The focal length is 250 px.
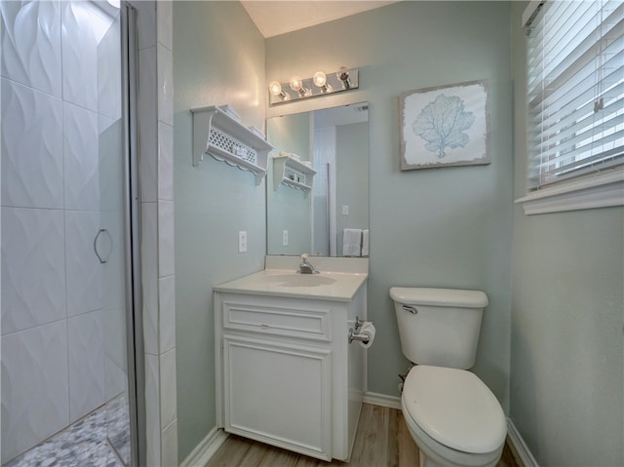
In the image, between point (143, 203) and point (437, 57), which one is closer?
point (143, 203)

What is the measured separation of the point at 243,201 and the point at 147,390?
987 mm

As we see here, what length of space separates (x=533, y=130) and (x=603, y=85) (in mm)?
392

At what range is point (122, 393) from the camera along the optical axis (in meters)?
1.03

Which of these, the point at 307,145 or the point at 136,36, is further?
the point at 307,145

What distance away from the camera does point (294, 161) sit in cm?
174

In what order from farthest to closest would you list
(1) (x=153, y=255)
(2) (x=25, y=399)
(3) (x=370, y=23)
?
(3) (x=370, y=23) > (2) (x=25, y=399) > (1) (x=153, y=255)

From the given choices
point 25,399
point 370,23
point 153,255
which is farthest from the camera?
point 370,23

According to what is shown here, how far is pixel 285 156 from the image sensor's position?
5.68ft

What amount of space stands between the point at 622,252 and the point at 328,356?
0.99 meters

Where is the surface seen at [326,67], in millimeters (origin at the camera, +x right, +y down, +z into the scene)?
(94, -1098, 1653)

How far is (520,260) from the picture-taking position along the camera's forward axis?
1.25 m

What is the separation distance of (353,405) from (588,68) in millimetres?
1633

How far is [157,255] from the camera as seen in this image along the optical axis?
0.93 m

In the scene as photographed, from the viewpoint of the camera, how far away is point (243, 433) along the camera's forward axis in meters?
1.21

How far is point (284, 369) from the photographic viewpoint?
1136 mm

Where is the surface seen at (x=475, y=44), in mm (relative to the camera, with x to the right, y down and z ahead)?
(903, -1045, 1380)

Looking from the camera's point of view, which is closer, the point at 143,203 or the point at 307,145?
the point at 143,203

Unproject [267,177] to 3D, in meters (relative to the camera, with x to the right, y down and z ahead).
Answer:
(-0.31, -0.39, 1.76)

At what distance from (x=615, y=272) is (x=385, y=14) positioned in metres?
1.71

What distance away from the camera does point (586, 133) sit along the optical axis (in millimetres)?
856

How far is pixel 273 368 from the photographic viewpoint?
1153mm

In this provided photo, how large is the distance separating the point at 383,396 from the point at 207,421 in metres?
1.01
